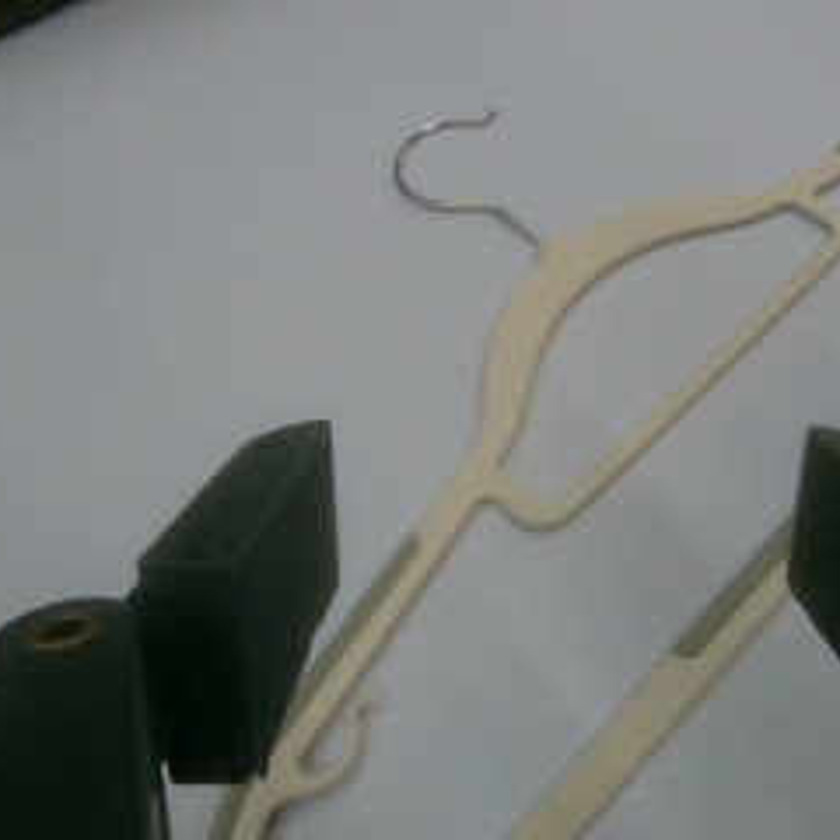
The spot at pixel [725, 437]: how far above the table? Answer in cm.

0.0 centimetres.

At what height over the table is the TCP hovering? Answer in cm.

10.3 centimetres.

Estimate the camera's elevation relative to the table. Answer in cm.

20.6 centimetres.

